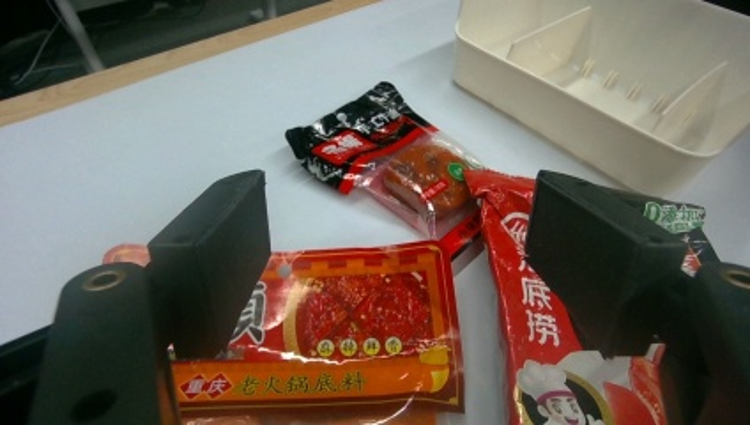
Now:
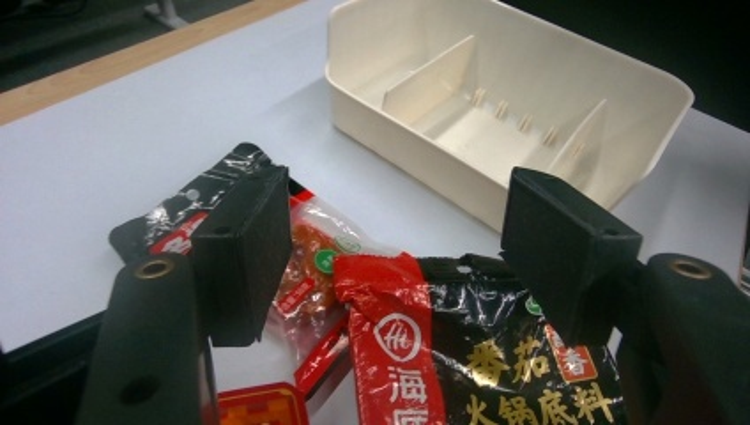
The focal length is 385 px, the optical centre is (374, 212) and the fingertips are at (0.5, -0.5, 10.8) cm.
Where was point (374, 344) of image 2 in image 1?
[503, 232]
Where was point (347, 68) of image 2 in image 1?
[473, 29]
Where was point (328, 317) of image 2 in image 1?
[458, 212]
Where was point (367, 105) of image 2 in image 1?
[493, 55]
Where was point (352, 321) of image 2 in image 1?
[485, 211]
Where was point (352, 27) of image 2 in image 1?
out of view
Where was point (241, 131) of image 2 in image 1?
[373, 80]
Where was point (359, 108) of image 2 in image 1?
[484, 60]
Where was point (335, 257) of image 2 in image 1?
[463, 170]
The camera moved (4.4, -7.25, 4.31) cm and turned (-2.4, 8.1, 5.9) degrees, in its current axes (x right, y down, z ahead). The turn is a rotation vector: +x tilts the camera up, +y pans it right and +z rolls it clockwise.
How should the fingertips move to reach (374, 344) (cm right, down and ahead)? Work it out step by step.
Same point in image 1: (503, 232)
Lens distortion: small
Without the rotation = (503, 232) rotated by (2.4, -8.1, -5.9) degrees = (445, 205)
Disparity in y = 205 - 344 = -139 px
Pixels from centre = 205 - 212 = -7 px
Depth = (focal length × move down - pixels from centre × move ahead) / disparity = (385 × (-7.25) - (-7) × 4.31) / (-139) = (-2791.25 - (-30.17)) / (-139) = -2761.08 / (-139) = 19.9 cm
Right of the camera = (x - centre x) × depth / focal length = (374 - 374) × 19.9 / 385 = 0.0 cm
Down from the camera = (y - centre y) × depth / focal length = (344 - 212) × 19.9 / 385 = 6.8 cm
From the fingertips = (right, down, depth) - fingertips = (0.0, 6.8, 19.9) - (0.5, -0.5, 10.8) = (-0.5, 7.3, 9.1) cm
Between the fingers? no
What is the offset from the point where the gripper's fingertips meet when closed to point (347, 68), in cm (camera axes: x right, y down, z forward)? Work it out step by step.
Same point in image 1: (473, 29)
Lens distortion: small
Without the rotation = (473, 29) rotated by (2.4, -8.1, -5.9) degrees = (398, 7)
Disparity in y = 7 - 68 = -61 px
Pixels from centre = 7 - 212 = -205 px
Depth = (focal length × move down - pixels from centre × move ahead) / disparity = (385 × (-7.25) - (-205) × 4.31) / (-61) = (-2791.25 - (-883.55)) / (-61) = -1907.7 / (-61) = 31.3 cm
Right of the camera = (x - centre x) × depth / focal length = (347 - 374) × 31.3 / 385 = -2.2 cm
Down from the camera = (y - centre y) × depth / focal length = (68 - 212) × 31.3 / 385 = -11.7 cm
From the fingertips = (right, down, depth) - fingertips = (-2.2, -11.7, 31.3) - (0.5, -0.5, 10.8) = (-2.7, -11.2, 20.5) cm
Between the fingers? no
